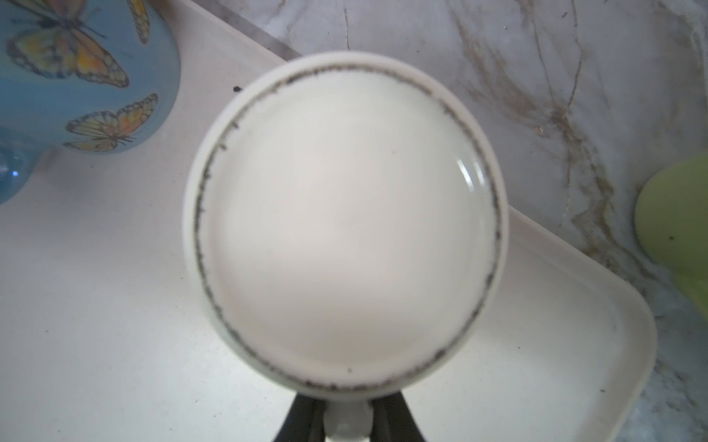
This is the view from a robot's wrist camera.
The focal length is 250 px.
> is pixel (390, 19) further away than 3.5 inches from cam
Yes.
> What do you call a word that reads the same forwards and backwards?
It is called a palindrome.
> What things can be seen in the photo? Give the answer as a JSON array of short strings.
["round white vessel with dark marks around its rim", "blue item with orange butterflies", "pale tray", "marble-patterned surface", "rounded green object", "black gripper fingers"]
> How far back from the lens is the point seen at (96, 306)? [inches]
5.2
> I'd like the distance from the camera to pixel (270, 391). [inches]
5.4
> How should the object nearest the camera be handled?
Gently, keeping it level
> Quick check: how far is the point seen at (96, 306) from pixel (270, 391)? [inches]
4.0
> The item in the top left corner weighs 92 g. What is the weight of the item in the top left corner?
92 g
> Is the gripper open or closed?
It is partly open, with its fingers on either side of a pale part.
